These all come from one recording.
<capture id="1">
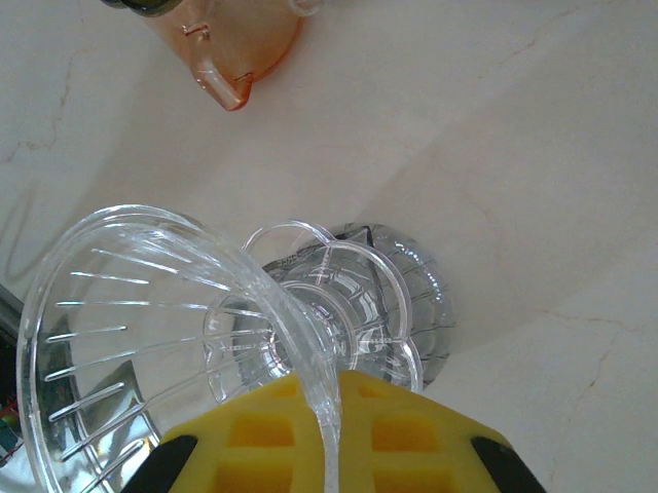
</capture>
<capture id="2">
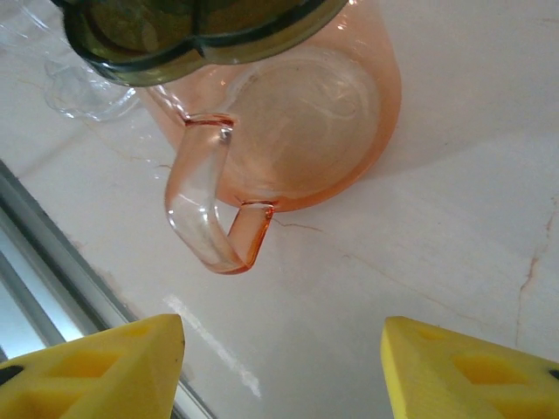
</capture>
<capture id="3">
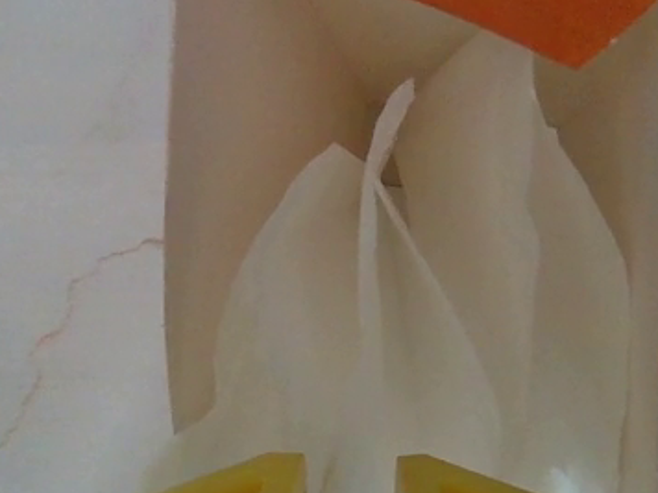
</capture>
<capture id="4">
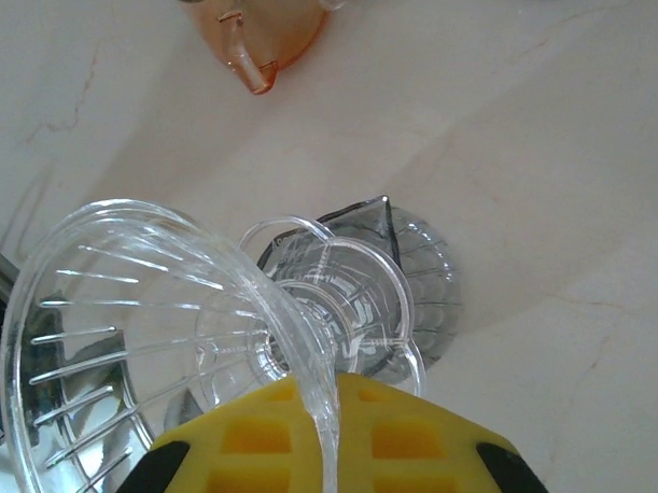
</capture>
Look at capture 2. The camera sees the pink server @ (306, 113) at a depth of 16 cm.
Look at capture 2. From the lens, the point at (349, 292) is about 14 cm away.
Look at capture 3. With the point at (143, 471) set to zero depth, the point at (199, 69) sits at -12 cm.
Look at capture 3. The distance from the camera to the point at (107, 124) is 20 cm.
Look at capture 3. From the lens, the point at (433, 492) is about 8 cm away.
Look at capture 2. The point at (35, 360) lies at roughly 7 cm from the camera.
